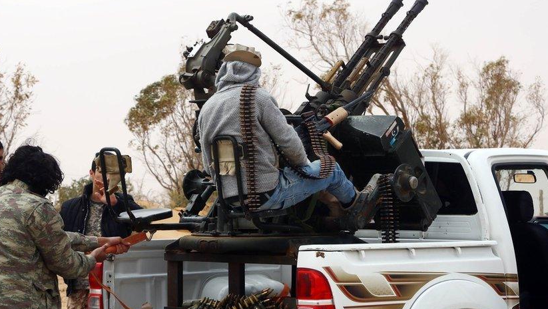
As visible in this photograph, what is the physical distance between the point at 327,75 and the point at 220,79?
157 centimetres

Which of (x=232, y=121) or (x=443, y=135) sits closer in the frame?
(x=232, y=121)

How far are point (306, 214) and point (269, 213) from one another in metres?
0.43

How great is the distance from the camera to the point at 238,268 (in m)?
4.95

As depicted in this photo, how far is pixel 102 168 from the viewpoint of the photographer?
5192 millimetres

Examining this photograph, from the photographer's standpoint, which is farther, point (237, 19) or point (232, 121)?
point (237, 19)

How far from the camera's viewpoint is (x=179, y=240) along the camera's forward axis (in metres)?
5.24

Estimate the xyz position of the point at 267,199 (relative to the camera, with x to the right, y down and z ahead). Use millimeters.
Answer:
(-37, 252, 4698)

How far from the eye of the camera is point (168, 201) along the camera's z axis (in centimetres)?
2465

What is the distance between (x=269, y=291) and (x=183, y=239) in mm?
709

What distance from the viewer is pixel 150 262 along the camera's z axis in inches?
216

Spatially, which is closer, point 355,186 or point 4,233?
point 4,233

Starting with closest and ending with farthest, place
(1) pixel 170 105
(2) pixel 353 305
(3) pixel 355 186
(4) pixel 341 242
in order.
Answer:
(2) pixel 353 305 → (4) pixel 341 242 → (3) pixel 355 186 → (1) pixel 170 105

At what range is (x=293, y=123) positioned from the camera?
211 inches

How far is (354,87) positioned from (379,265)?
257 centimetres

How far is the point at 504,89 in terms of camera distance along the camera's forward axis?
87.7 feet

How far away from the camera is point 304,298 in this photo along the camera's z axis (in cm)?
401

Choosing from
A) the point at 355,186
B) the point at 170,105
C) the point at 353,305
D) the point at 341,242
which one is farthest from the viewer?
the point at 170,105

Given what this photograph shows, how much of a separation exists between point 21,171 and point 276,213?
56.8 inches

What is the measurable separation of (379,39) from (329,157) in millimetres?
2277

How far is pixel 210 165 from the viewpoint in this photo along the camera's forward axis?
4.97 metres

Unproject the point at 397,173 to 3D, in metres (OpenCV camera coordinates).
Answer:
(0.74, 0.12, 5.09)

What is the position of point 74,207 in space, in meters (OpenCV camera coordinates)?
(-1.65, 0.44, 6.95)
